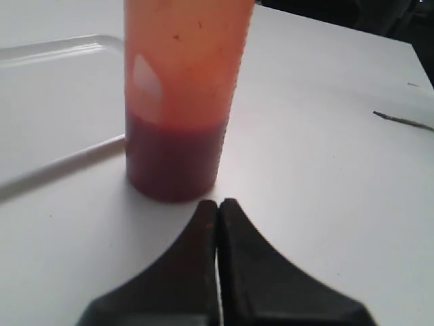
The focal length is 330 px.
Report the depth value at the spot at (333, 81). [meters] around 0.449 m
Estimate the true distance between the spot at (52, 35) and the bottle near (177, 95). [meters] around 0.317 m
The spot at (44, 36) closer than the bottle near (177, 95)? Yes or no? no
Range to the spot at (316, 226)? [meters] around 0.241 m
